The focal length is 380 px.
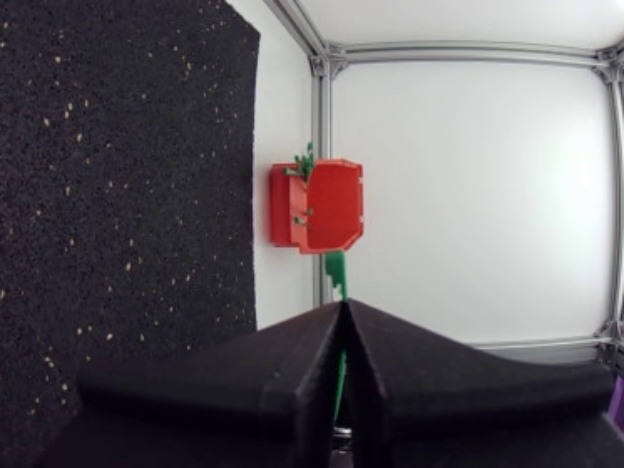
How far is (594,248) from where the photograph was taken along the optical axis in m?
0.735

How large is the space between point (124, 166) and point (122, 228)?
0.049 meters

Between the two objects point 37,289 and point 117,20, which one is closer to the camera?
point 37,289

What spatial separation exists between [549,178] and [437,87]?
344 mm

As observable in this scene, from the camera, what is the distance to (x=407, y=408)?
38 mm

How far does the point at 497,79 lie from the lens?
0.765 meters

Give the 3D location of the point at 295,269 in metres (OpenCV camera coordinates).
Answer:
(-0.034, 0.072, 0.755)

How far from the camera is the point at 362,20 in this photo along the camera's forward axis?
0.696 m

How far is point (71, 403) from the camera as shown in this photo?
210 mm

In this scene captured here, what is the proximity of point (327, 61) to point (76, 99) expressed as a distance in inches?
27.87

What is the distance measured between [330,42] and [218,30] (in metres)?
0.497

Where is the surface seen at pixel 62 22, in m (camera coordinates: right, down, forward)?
(-0.174, -0.138, 0.187)

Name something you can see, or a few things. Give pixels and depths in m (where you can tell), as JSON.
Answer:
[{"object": "tie", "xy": [340, 385]}, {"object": "red box", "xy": [317, 208], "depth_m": 0.782}]

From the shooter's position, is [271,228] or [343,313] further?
[271,228]

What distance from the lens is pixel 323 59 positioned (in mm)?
812

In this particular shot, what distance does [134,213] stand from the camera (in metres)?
0.290

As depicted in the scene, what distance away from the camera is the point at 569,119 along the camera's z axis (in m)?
0.726

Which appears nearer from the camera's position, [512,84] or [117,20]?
[117,20]
